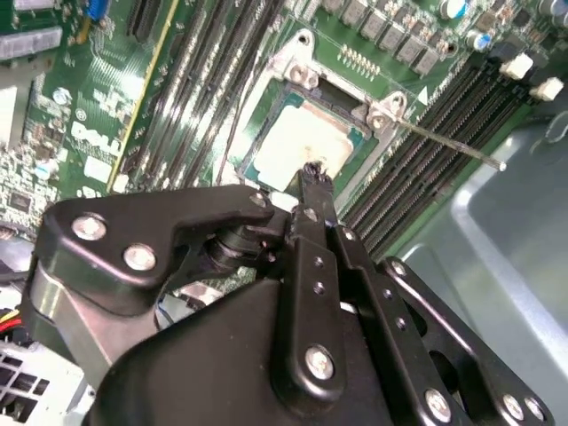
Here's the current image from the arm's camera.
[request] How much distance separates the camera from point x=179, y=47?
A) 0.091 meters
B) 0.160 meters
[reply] B) 0.160 meters
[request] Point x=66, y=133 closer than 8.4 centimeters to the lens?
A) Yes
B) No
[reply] B) No
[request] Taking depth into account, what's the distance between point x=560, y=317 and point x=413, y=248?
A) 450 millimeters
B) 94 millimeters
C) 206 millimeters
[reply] B) 94 millimeters
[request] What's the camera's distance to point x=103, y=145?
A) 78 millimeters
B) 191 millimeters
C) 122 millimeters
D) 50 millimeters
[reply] B) 191 millimeters
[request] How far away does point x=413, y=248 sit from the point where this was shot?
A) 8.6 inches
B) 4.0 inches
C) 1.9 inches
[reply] A) 8.6 inches
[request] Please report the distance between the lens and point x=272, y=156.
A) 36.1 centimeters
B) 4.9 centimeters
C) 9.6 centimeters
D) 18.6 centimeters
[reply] D) 18.6 centimeters
